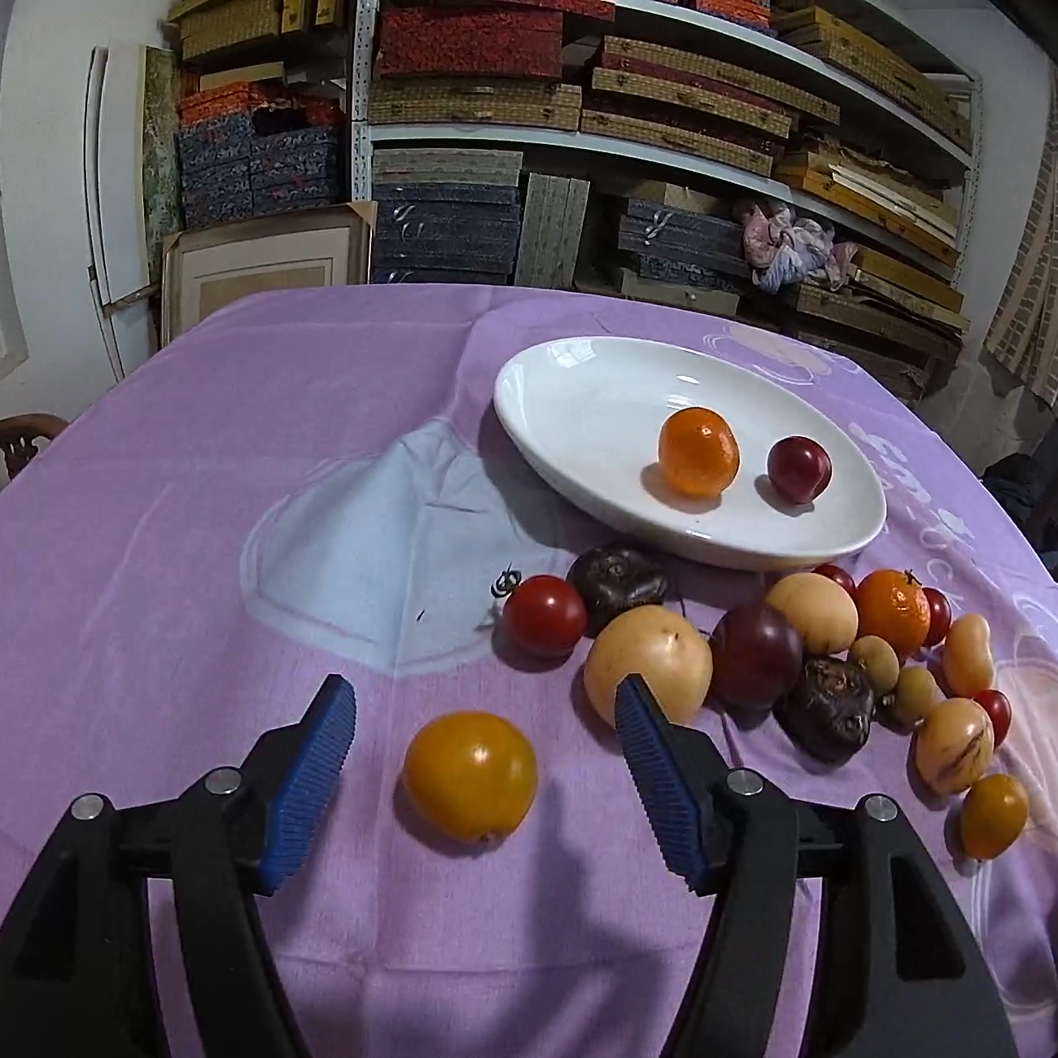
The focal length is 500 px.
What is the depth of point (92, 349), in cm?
96.0
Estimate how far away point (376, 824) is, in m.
0.14
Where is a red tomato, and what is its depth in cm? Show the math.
Pixel: (545, 615)
Opposite edges: (516, 587), (574, 645)
Size in the image = sqrt((574 - 516)**2 + (645 - 587)**2) = 82 px
Physical size ~ 3.0 cm
Distance from the camera = focal length * physical size / size in the image = 500 * 3.0 / 82 = 18.3 cm
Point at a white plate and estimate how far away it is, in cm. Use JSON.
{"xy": [581, 405], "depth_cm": 32.7}
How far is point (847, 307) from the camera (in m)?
1.00
